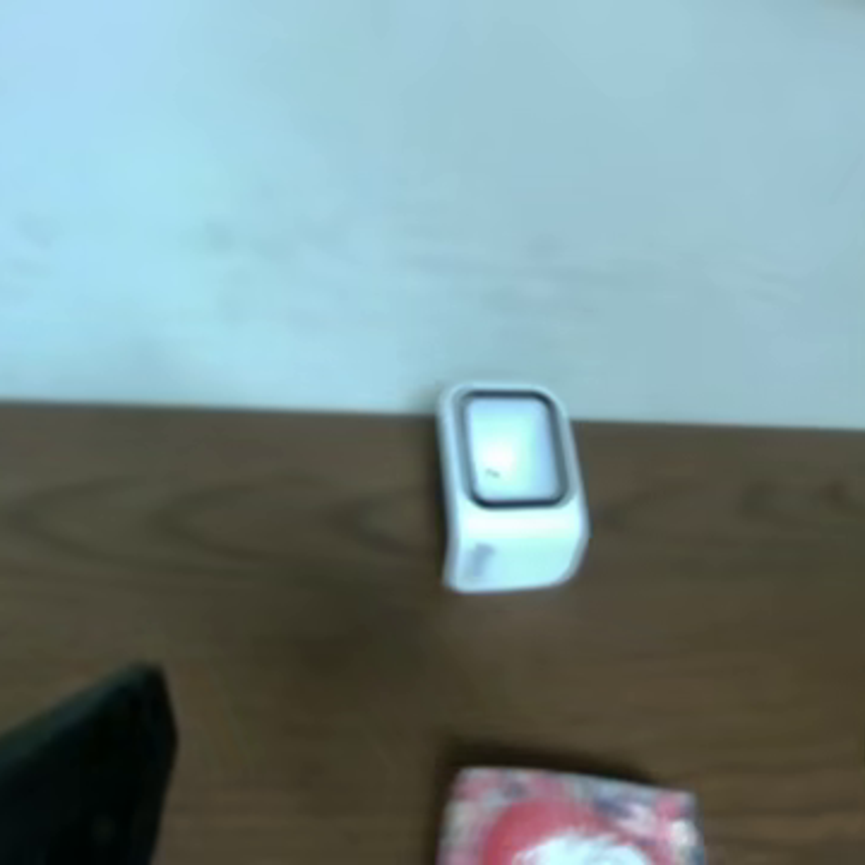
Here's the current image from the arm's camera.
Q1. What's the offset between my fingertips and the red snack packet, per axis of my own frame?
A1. The fingertips need to go 0.005 metres to the right, 0.256 metres down and 0.182 metres forward.

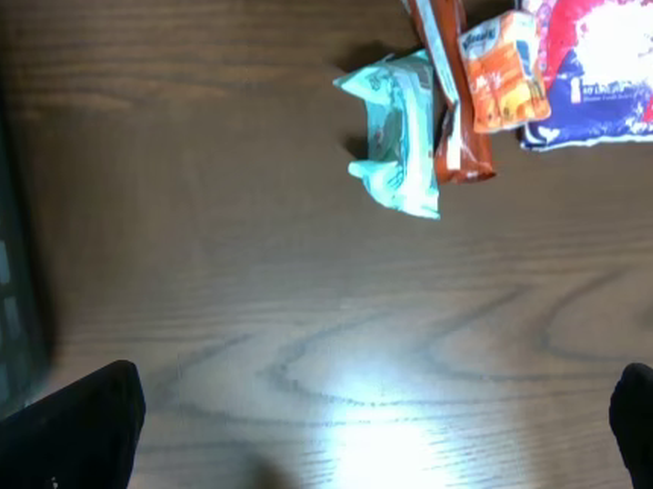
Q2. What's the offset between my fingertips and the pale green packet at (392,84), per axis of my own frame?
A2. The fingertips need to go 0.012 metres to the right, 0.006 metres up and 0.267 metres forward.

